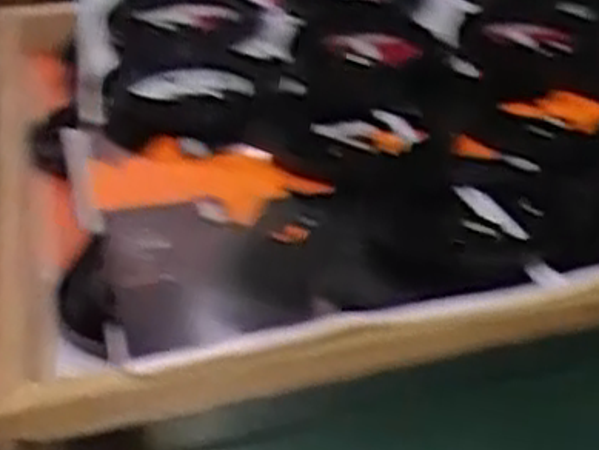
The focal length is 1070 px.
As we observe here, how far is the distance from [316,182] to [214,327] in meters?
0.16

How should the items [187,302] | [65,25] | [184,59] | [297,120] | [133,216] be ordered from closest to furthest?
[187,302], [133,216], [297,120], [184,59], [65,25]

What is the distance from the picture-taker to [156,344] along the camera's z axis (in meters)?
0.55

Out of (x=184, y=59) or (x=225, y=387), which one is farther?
(x=184, y=59)

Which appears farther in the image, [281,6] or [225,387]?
[281,6]

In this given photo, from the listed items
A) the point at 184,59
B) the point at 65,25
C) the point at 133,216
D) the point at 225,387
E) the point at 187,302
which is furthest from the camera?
the point at 65,25

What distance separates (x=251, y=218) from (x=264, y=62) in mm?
184

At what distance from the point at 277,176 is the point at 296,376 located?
0.654 ft

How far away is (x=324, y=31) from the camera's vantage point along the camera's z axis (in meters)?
0.92

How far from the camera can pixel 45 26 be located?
3.024ft

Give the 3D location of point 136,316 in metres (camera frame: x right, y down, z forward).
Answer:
(-0.082, 0.048, 0.573)

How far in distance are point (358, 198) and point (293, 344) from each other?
17.6cm

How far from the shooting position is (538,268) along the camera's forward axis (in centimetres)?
57.0

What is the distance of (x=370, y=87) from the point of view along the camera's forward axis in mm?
788

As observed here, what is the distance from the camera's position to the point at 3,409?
50.6 centimetres

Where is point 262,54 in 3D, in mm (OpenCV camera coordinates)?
(-25, -127, 832)

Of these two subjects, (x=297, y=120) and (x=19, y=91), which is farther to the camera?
(x=19, y=91)

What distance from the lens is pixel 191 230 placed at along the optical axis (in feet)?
2.10

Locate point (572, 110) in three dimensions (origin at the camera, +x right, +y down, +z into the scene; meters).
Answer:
(0.197, -0.085, 0.762)

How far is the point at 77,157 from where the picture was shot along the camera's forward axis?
76.1cm

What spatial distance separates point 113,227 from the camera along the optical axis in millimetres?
652

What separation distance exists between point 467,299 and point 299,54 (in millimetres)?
328

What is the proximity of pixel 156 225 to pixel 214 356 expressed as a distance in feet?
0.48
